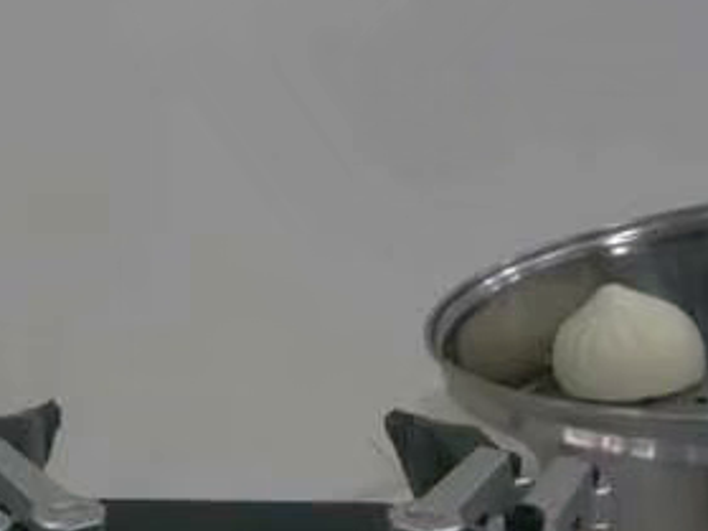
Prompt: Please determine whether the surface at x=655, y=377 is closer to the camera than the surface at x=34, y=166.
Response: yes

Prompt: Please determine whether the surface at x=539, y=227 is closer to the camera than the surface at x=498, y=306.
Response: no

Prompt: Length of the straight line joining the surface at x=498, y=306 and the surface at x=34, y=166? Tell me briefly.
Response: The distance separating the surface at x=498, y=306 and the surface at x=34, y=166 is roughly 392 mm.

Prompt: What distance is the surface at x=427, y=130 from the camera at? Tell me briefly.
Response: Looking through the camera, the surface at x=427, y=130 is about 685 mm away.

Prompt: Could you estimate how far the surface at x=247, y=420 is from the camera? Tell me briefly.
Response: The distance from the camera to the surface at x=247, y=420 is 719 mm.

